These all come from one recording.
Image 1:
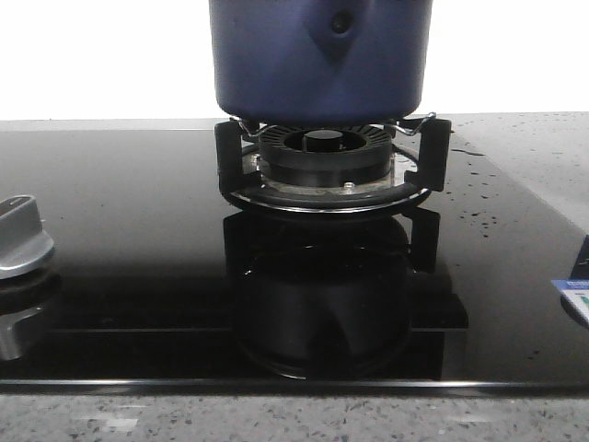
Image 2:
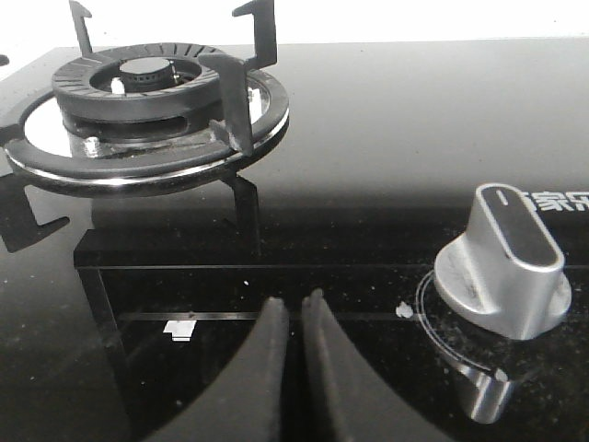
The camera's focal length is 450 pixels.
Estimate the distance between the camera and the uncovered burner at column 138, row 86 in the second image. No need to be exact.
Roughly 30 cm
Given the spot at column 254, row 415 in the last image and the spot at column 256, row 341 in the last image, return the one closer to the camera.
The spot at column 254, row 415 in the last image
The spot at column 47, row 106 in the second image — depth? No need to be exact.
Roughly 33 cm
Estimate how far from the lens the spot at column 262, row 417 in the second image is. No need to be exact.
Roughly 7 cm
